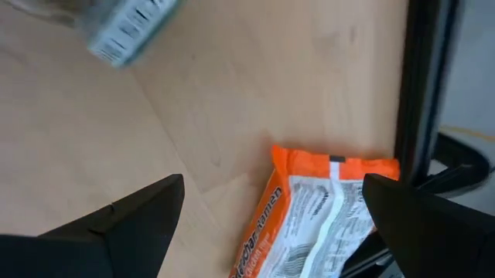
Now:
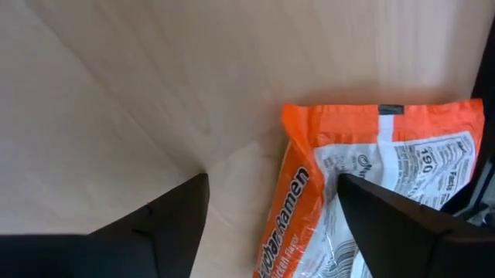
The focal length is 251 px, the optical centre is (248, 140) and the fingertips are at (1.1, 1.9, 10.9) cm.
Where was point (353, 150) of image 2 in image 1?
[314, 181]
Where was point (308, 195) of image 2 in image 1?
[280, 204]
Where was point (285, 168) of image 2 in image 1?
[269, 187]
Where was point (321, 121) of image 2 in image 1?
[295, 158]
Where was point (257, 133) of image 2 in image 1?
[248, 168]
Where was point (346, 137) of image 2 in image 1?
[309, 172]
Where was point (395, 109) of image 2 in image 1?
[340, 159]
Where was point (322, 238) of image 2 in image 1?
[284, 234]
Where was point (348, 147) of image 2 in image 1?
[311, 178]
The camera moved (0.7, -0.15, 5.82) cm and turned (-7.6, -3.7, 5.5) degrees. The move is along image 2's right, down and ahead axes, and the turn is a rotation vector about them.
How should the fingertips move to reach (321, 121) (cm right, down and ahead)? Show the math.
Match in image 1: (295, 158)
Lens distortion: small
Corrected for the turn = (295, 158) rotated by (7.6, 3.7, -5.5) degrees = (312, 119)
Parallax in x = 312 − 321 = -9 px, too small to triangulate
Depth ≈ 9.7 cm
Right of the camera = (x − centre x) × depth ÷ focal length = (321 − 248) × 9.7 ÷ 251 = 2.8 cm
Down from the camera = (y − centre y) × depth ÷ focal length = (121 − 140) × 9.7 ÷ 251 = -0.7 cm
Offset = (right, down, depth) − fingertips = (2.8, -0.7, 9.7) − (1.1, 1.9, 10.9) = (1.7, -2.6, -1.2) cm
If I closed now, would that point be between the fingertips? no
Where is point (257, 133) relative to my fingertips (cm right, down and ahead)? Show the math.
Match in image 1: (248, 168)
Lens distortion: small
Corrected for the turn = (248, 168) rotated by (7.6, 3.7, -5.5) degrees = (265, 134)
Parallax in x = 265 − 257 = 8 px, too small to triangulate
Depth ≈ 10.3 cm
Right of the camera = (x − centre x) × depth ÷ focal length = (257 − 248) × 10.3 ÷ 251 = 0.4 cm
Down from the camera = (y − centre y) × depth ÷ focal length = (133 − 140) × 10.3 ÷ 251 = -0.3 cm
Offset = (right, down, depth) − fingertips = (0.4, -0.3, 10.3) − (1.1, 1.9, 10.9) = (-0.7, -2.2, -0.6) cm
If I closed now, would that point be between the fingertips? no
